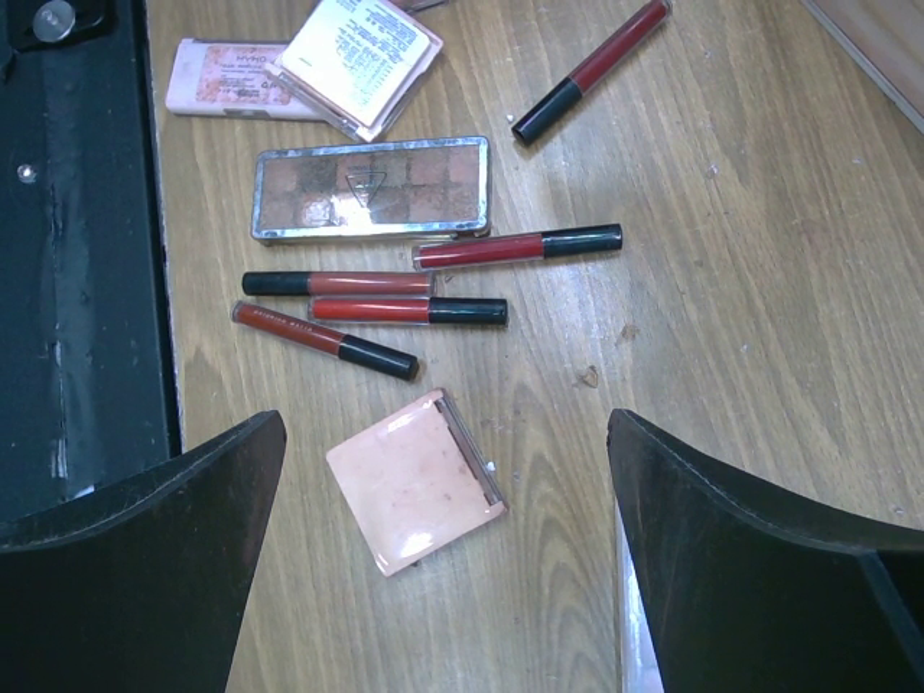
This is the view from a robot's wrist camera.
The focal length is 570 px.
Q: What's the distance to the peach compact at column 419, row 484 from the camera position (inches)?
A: It's 10.6 in away.
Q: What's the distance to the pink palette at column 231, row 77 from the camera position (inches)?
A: It's 12.7 in away.
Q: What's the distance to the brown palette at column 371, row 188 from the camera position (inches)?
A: It's 11.8 in away.
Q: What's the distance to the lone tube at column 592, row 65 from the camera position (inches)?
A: It's 11.4 in away.
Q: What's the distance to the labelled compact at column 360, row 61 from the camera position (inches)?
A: It's 11.8 in away.
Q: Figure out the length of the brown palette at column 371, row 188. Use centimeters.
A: I'd say 13.1 cm.
